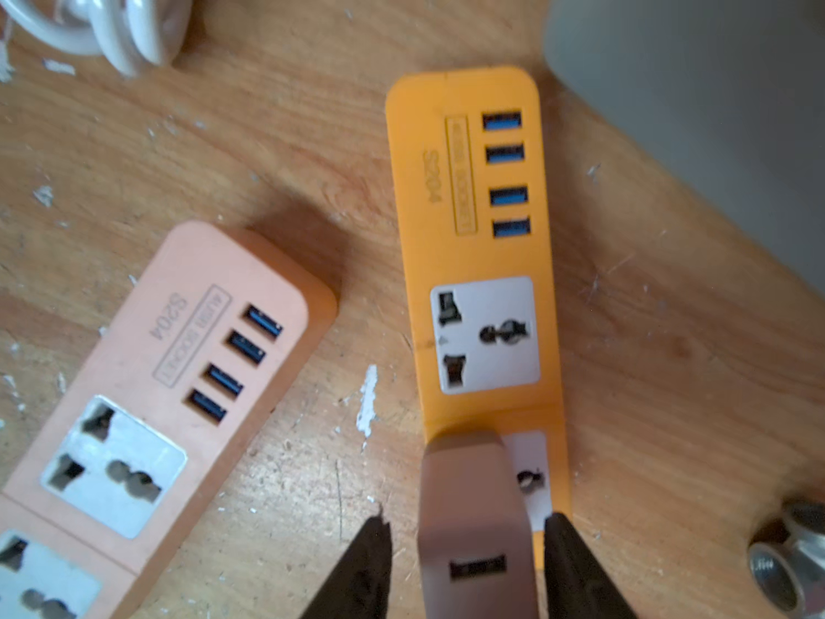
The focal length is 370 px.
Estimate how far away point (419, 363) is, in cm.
12.1
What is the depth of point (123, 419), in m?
0.118
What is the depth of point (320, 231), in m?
0.145
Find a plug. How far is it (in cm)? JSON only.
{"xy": [474, 530], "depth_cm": 8.3}
